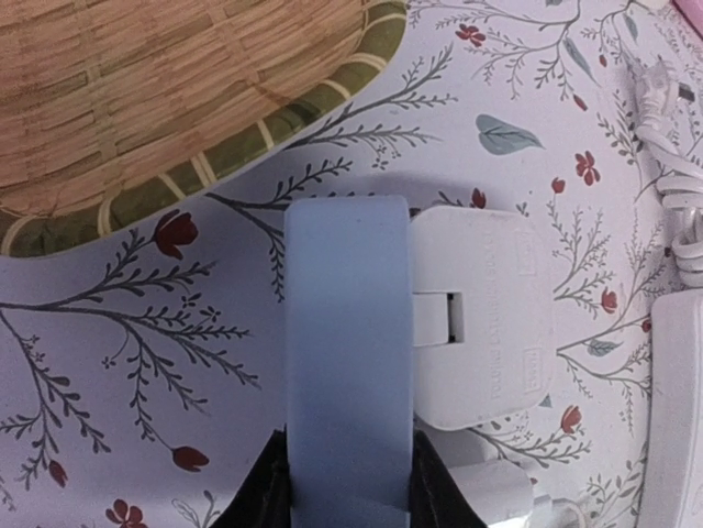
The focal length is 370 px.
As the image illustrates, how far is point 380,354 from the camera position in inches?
2.91

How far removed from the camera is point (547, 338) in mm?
110

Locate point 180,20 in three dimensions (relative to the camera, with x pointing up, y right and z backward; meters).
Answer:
(0.095, -0.067, -0.118)

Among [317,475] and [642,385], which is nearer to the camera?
[317,475]

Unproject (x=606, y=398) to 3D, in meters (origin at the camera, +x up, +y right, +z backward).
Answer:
(-0.061, 0.113, -0.129)

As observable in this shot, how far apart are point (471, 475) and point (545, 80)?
169 millimetres

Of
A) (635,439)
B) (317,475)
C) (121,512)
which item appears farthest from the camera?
(635,439)

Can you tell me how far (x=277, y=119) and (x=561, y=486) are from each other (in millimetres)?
172

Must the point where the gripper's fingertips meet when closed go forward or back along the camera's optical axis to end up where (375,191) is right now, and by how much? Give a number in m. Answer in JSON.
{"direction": "forward", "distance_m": 0.032}

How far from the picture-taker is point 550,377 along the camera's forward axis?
10.9 cm

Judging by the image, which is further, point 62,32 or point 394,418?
point 62,32

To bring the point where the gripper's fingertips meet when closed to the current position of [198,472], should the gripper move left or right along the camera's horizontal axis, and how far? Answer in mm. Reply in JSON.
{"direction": "left", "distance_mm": 50}

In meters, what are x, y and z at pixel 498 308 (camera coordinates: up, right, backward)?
(-0.015, 0.045, -0.107)

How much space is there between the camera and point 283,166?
12.3 cm

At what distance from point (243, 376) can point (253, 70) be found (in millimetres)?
99

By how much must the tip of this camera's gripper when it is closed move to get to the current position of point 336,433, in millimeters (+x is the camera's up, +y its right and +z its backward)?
(16, -3, 22)

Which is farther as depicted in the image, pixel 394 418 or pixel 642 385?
pixel 642 385

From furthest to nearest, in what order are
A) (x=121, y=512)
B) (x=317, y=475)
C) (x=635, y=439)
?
1. (x=635, y=439)
2. (x=121, y=512)
3. (x=317, y=475)

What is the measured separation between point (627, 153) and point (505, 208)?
9.3 centimetres

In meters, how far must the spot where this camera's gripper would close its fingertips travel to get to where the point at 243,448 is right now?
0.04

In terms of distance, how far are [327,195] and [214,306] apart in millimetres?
52

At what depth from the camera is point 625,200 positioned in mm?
146

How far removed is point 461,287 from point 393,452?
52 millimetres

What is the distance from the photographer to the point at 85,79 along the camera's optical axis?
0.11m

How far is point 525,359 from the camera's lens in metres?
0.11

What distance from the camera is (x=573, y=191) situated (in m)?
0.14

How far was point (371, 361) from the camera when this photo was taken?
0.07 m
